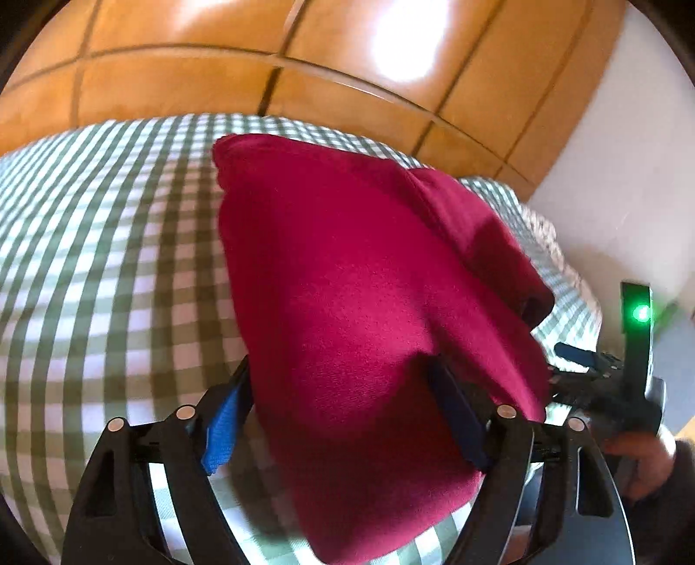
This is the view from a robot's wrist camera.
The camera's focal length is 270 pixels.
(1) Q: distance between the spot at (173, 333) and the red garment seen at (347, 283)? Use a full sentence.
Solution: The distance from the spot at (173, 333) to the red garment seen at (347, 283) is 3.9 inches.
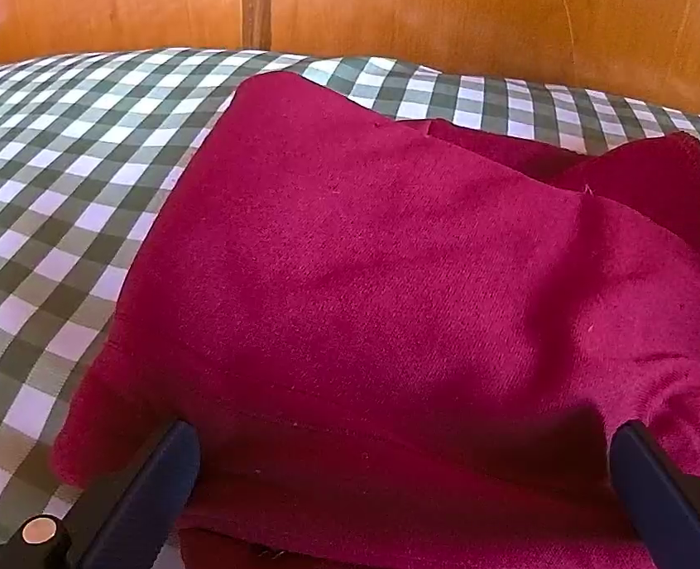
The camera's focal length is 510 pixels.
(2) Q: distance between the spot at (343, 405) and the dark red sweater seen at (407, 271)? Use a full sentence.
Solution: The distance from the spot at (343, 405) to the dark red sweater seen at (407, 271) is 1.5 inches.
